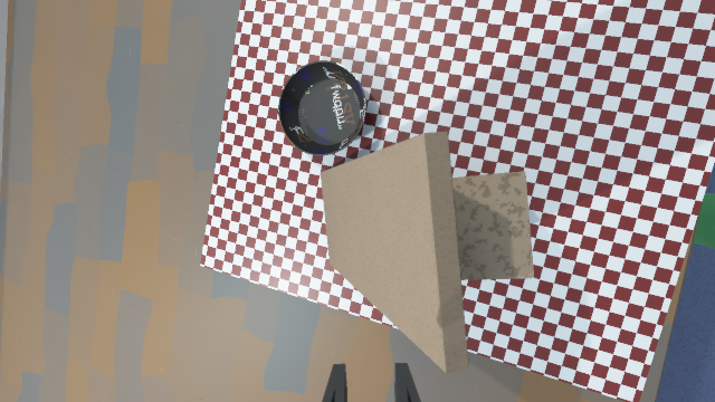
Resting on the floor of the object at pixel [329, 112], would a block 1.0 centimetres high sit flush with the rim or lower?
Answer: yes
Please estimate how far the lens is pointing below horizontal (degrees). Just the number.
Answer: 73
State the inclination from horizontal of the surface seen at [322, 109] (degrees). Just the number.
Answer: 0
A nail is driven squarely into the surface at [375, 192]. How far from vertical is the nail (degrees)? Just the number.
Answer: 59
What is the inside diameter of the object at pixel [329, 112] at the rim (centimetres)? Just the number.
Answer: 7.8
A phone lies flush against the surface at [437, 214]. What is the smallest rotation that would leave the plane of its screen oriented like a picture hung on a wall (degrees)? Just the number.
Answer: 61
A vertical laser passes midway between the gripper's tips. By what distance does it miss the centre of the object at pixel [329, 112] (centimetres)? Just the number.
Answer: 15.5
